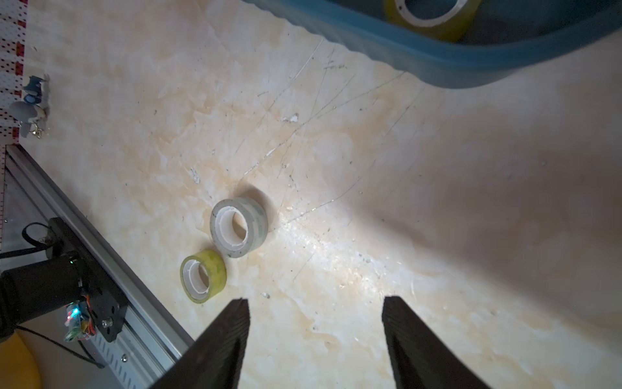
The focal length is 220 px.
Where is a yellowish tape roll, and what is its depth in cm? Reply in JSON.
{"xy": [197, 274], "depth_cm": 21.8}
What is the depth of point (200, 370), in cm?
6.0
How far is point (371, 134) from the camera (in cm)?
14.8
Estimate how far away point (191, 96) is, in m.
0.211
